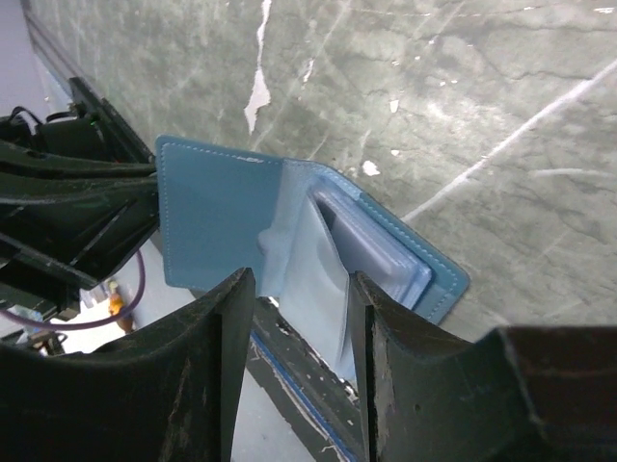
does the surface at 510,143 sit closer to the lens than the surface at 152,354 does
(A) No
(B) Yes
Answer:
A
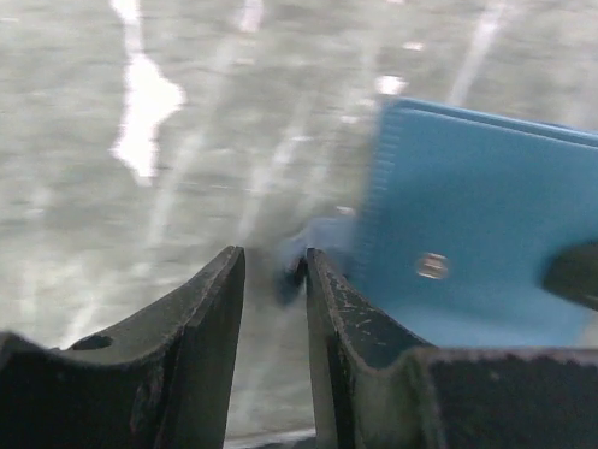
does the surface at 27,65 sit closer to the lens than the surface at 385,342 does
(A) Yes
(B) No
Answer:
B
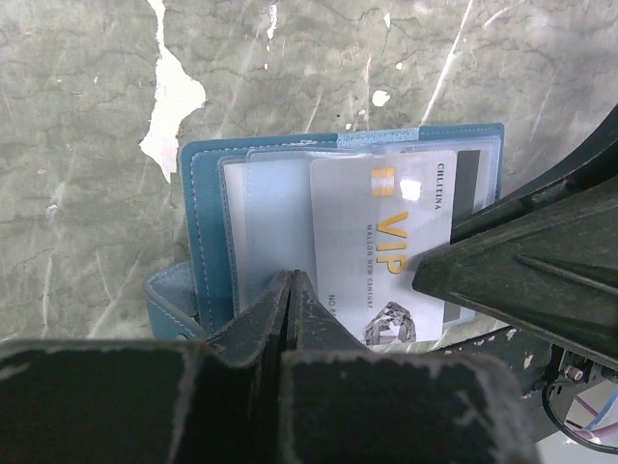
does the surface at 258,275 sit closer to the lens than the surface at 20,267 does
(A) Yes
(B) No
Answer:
B
